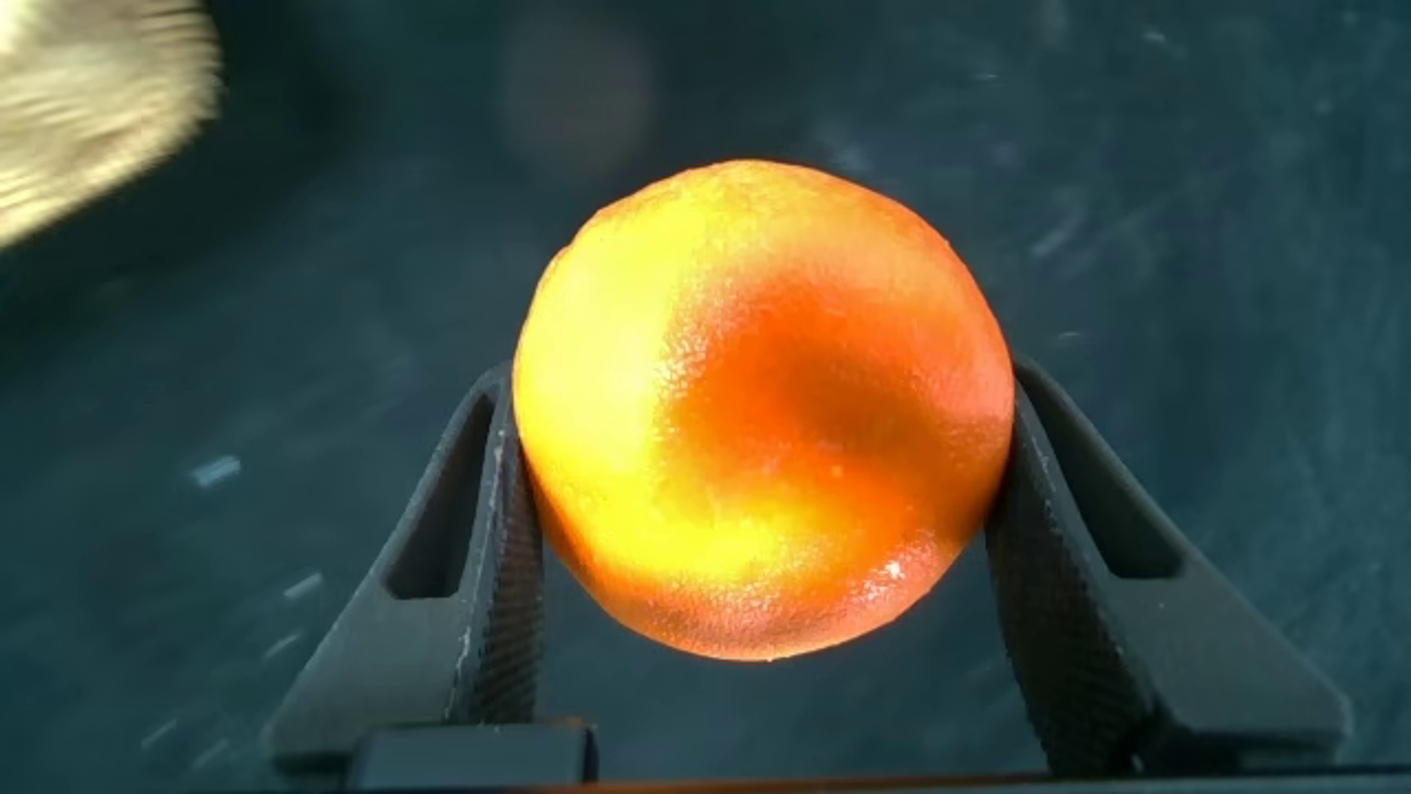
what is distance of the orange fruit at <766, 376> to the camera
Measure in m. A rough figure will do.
The orange fruit at <766, 376> is at a depth of 0.08 metres.
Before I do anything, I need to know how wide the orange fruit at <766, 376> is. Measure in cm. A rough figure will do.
Edge to edge, the orange fruit at <766, 376> spans 7 centimetres.
